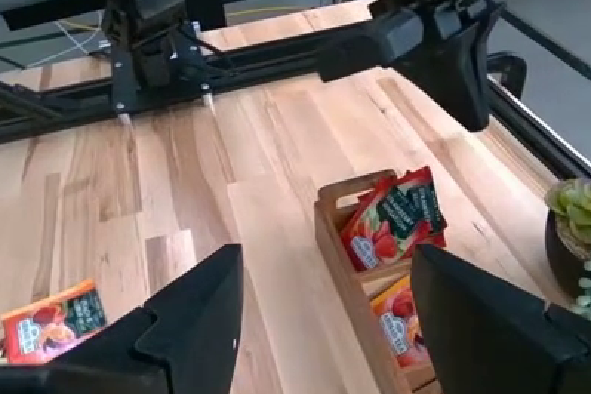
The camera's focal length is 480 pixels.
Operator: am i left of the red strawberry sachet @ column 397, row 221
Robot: Yes
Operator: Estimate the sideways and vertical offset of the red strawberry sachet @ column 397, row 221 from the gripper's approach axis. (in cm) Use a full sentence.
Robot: To line the gripper up with the red strawberry sachet @ column 397, row 221 in its own frame, it should move 7.0 centimetres right and 10.4 centimetres down.
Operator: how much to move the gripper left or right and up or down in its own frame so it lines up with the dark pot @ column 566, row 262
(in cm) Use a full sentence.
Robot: In the gripper's frame, pointing the fingers straight at the dark pot @ column 566, row 262 calls for a shift of 19.2 centimetres right and 12.6 centimetres down.
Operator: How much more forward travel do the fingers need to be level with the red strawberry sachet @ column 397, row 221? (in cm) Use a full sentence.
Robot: Only counting the approach direction, the red strawberry sachet @ column 397, row 221 is forward of the fingertip plane by 23.6 centimetres.
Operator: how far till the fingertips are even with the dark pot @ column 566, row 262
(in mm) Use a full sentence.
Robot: Depth-wise, along the approach, the dark pot @ column 566, row 262 lies in front of the fingers by 212 millimetres.
